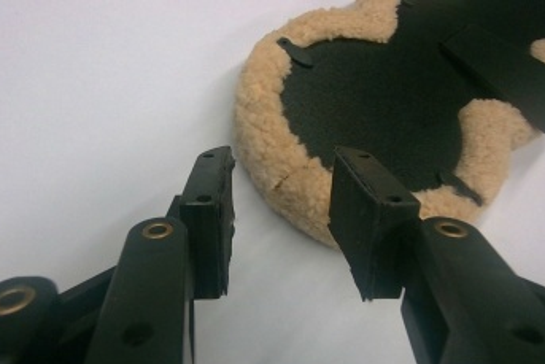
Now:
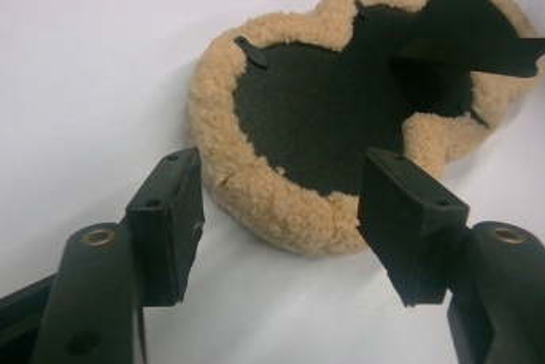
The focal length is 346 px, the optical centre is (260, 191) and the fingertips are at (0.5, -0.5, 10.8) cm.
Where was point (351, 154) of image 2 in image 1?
[406, 149]
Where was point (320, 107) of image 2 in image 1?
[369, 102]
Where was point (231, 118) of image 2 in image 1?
[280, 120]
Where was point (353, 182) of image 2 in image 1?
[412, 177]
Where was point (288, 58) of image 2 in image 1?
[333, 54]
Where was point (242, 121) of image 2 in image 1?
[291, 123]
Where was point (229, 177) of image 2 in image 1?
[283, 180]
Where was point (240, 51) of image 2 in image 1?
[284, 52]
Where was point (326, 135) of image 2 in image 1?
[379, 131]
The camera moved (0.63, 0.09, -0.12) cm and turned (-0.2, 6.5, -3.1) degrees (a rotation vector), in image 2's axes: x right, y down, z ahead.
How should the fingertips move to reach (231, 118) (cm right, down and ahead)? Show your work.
Match in image 1: (280, 120)
Lens distortion: small
Corrected for the turn = (280, 120) rotated by (0.2, -6.5, 3.1) degrees = (245, 119)
Disparity in x = 245 - 231 = 14 px
Pixels from centre = 245 - 260 = -15 px
Depth = (focal length * move right - pixels from centre * move ahead) / disparity = (346 * 0.63 - (-15) * (-0.12)) / 14 = (217.98 - 1.8) / 14 = 216.18 / 14 = 15.4 cm
Right of the camera = (x - centre x) * depth / focal length = (231 - 260) * 15.4 / 346 = -1.3 cm
Down from the camera = (y - centre y) * depth / focal length = (118 - 191) * 15.4 / 346 = -3.2 cm
From the fingertips = (right, down, depth) - fingertips = (-1.3, -3.2, 15.4) - (0.5, -0.5, 10.8) = (-1.8, -2.7, 4.6) cm
Between the fingers? no
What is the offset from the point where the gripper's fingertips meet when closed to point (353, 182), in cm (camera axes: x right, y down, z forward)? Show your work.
Match in image 1: (412, 177)
Lens distortion: small
Corrected for the turn = (412, 177) rotated by (0.2, -6.5, 3.1) degrees = (368, 183)
Disparity in x = 368 - 353 = 15 px
Pixels from centre = 368 - 260 = 108 px
Depth = (focal length * move right - pixels from centre * move ahead) / disparity = (346 * 0.63 - 108 * (-0.12)) / 15 = (217.98 - (-12.96)) / 15 = 230.94 / 15 = 15.4 cm
Right of the camera = (x - centre x) * depth / focal length = (353 - 260) * 15.4 / 346 = 4.1 cm
Down from the camera = (y - centre y) * depth / focal length = (182 - 191) * 15.4 / 346 = -0.4 cm
From the fingertips = (right, down, depth) - fingertips = (4.1, -0.4, 15.4) - (0.5, -0.5, 10.8) = (3.6, 0.1, 4.6) cm
Between the fingers? no
